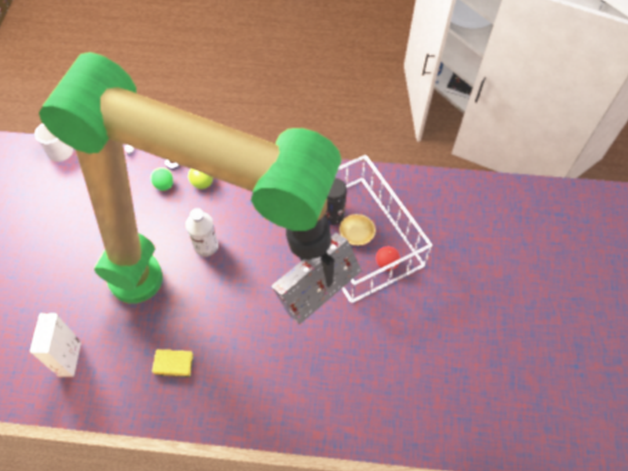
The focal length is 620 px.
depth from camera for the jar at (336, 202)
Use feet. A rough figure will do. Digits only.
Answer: 5
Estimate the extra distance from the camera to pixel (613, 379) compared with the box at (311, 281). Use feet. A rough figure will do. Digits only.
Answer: 1
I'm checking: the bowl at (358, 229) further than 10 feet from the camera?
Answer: no
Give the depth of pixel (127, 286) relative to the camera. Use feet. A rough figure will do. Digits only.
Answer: 5
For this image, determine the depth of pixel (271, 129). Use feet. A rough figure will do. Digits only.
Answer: 9
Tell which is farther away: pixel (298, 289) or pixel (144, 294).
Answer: pixel (144, 294)
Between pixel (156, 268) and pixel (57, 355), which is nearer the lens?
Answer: pixel (57, 355)
